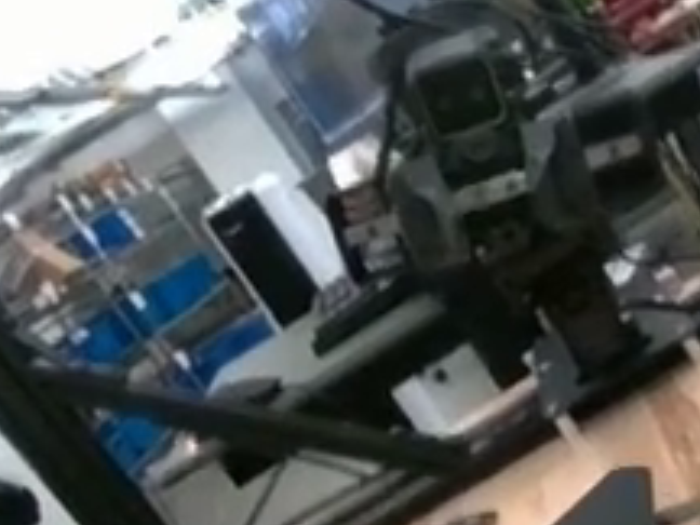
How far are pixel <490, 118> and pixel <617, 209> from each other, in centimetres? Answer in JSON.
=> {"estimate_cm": 8.9}
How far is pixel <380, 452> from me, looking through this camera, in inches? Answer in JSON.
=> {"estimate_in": 32.7}
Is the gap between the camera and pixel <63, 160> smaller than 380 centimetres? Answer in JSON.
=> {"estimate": false}
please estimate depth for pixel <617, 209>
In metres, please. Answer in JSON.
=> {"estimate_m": 0.599}
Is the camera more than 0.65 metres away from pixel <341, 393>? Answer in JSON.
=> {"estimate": true}
